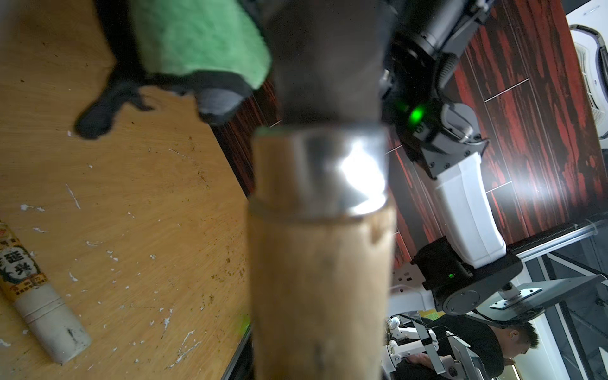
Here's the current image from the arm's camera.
[request] Pixel (555, 155) is less than 30 centimetres from camera, true? Return a boolean.
[reply] false
[request] Estimate, in the real 3D scene, the distance from pixel (547, 171) to pixel (68, 225). Round it. Reply in plain English.
[reply] I'd say 101 centimetres.
[request] What is the distance between the camera and pixel (68, 225)? Round it. Reply in plain English.
[reply] Depth: 24 centimetres.
